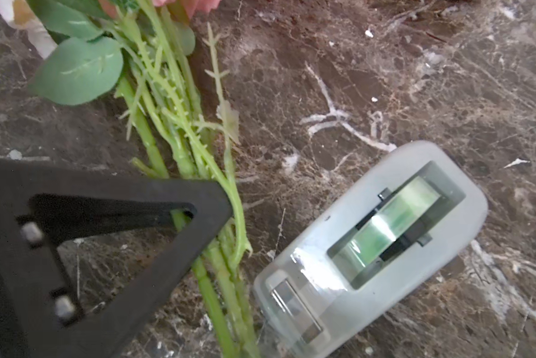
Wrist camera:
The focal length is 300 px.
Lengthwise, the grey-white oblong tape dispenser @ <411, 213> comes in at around 11.5 centimetres.
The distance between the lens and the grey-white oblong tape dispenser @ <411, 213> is 12.8 centimetres.
